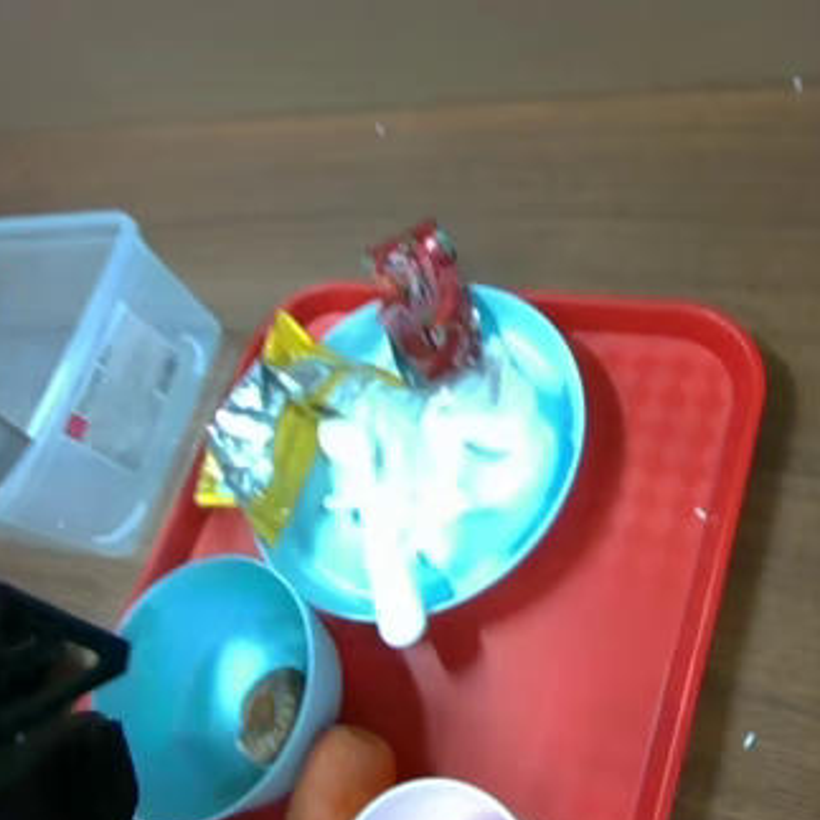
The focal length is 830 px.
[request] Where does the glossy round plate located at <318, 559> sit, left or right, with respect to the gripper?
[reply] left
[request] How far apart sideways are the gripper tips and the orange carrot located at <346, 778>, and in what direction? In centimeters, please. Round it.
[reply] 7 centimeters to the left
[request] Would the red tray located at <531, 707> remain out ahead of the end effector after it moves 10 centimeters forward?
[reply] yes
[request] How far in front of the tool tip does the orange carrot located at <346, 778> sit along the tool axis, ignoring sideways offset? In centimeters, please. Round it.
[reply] 17 centimeters
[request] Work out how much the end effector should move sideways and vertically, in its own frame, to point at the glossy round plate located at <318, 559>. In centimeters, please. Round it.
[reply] 10 centimeters to the left and 15 centimeters down
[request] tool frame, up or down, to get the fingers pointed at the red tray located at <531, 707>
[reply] down
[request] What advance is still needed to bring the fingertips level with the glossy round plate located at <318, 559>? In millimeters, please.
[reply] 284 millimeters
